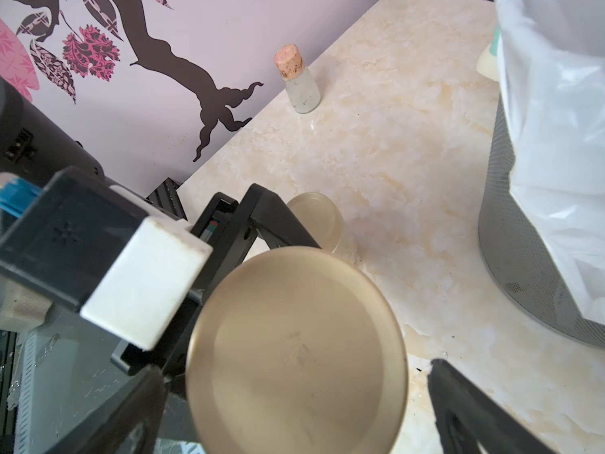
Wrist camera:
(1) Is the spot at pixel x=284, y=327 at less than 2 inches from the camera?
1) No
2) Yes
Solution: 1)
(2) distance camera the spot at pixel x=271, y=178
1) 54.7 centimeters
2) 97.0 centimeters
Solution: 1)
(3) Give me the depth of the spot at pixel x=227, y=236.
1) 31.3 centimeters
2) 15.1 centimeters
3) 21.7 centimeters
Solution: 2)
